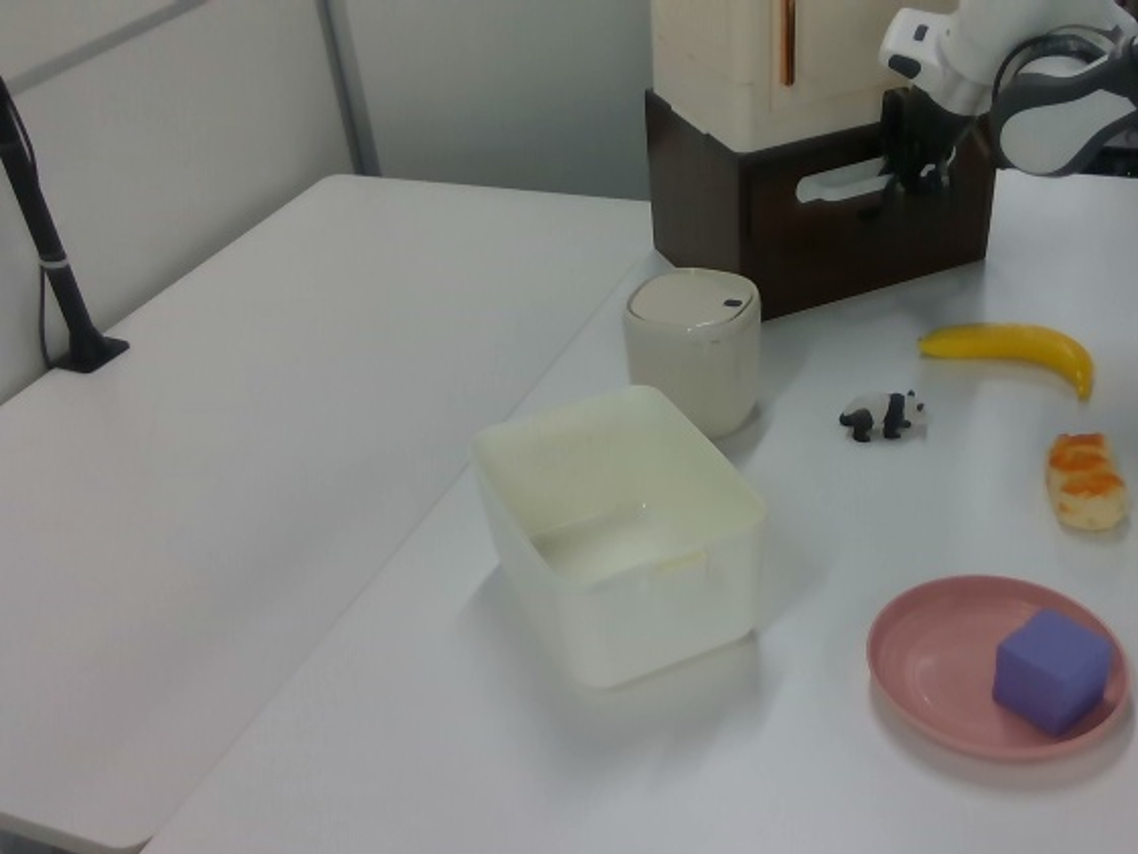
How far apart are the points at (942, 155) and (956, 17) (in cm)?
16.6
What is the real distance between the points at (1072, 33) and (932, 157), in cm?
21.8
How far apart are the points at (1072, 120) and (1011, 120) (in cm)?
5.4
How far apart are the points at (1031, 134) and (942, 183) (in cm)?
22.2
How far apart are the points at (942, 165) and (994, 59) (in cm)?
16.0
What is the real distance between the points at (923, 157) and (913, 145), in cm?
1.7
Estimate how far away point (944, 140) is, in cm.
128.0
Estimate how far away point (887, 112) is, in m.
1.352
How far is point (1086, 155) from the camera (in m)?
1.095
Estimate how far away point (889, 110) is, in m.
1.350
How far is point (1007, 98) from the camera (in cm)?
110.2
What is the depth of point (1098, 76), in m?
1.038
